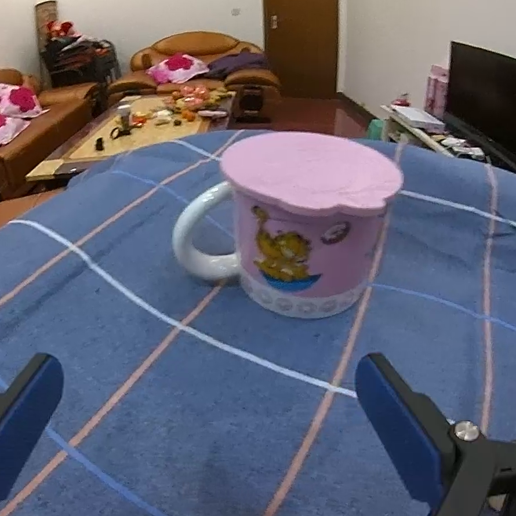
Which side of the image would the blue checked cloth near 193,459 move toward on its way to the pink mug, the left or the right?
right
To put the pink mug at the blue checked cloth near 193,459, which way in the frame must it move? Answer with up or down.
down
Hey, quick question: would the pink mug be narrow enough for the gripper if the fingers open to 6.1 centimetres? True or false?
False.
